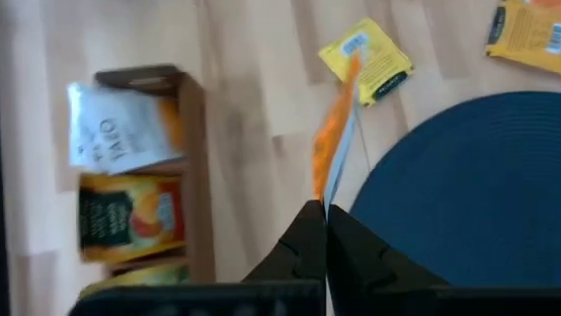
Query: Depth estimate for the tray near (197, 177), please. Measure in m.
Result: 0.294
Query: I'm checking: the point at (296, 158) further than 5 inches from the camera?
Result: yep
